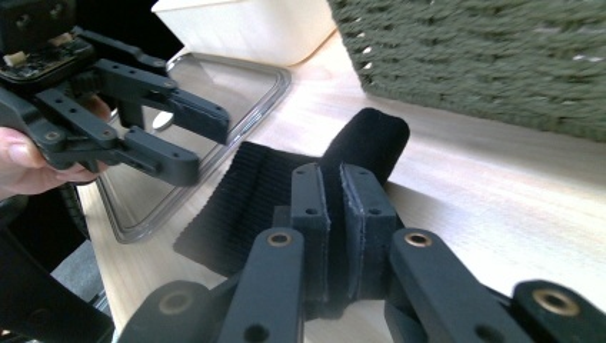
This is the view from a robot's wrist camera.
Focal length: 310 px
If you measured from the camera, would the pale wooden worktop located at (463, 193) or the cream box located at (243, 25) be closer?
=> The pale wooden worktop.
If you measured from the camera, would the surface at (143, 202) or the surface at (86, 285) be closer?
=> The surface at (143, 202).
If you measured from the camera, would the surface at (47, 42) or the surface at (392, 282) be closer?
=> The surface at (392, 282).
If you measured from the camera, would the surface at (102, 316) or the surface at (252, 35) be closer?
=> The surface at (252, 35).
